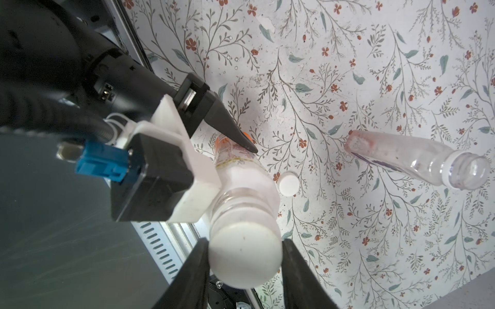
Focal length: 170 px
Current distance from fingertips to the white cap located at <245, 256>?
Roughly 0.4 inches.
